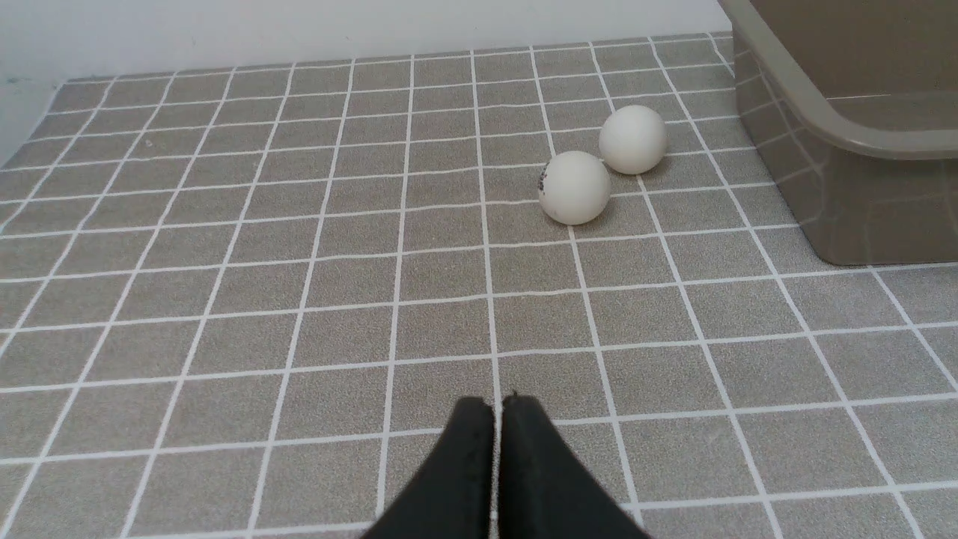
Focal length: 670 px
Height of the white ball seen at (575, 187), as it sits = 3.3 cm.
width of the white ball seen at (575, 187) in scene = 3.9 cm.
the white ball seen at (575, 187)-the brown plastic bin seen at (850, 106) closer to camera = The white ball.
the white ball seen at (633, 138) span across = 3.8 cm.
